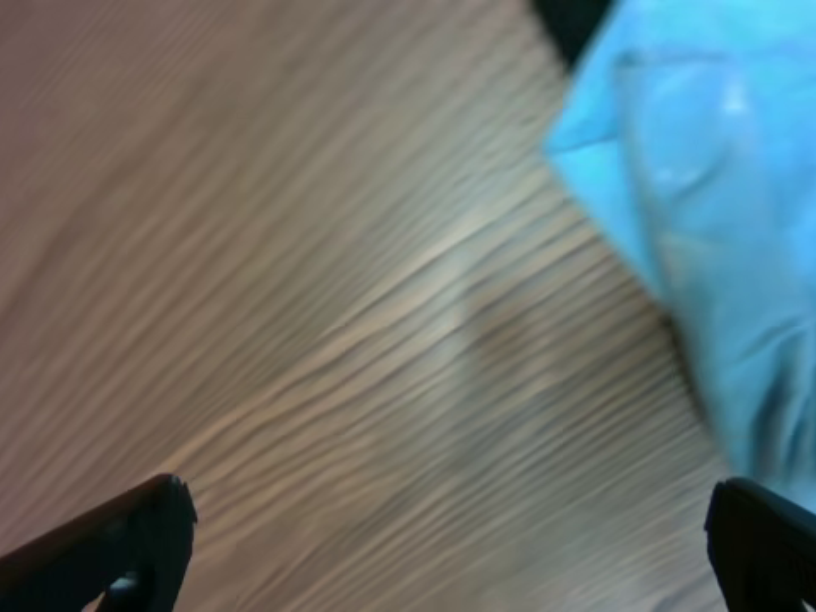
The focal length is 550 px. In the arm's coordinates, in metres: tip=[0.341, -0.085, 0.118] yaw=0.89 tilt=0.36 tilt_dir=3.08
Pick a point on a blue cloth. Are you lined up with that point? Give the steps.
Blue cloth: pixel (772, 143)
Going straight down, the gripper lands at: (518, 350)
Offset right in the picture ≈ 0.080 m
Offset up in the picture ≈ 0.074 m
Picture right, in the arm's axes = (cos(yaw), sin(yaw)) = (cos(0.89), sin(0.89)) = (0.629, 0.777)
Picture up, in the arm's axes = (-sin(yaw), cos(yaw)) = (-0.777, 0.629)
Move = offset right × picture right + offset up × picture up = 0.080 × (0.629, 0.777) + 0.074 × (-0.777, 0.629) = (-0.007, 0.109) m
New position = tip + move = (0.341, -0.085) + (-0.007, 0.109) = (0.334, 0.024) m
Length of the move = √((-0.007)² + 0.109²) = 0.109 m
Lined up (within 0.02 m)? 0.109 ≥ 0.02, so no
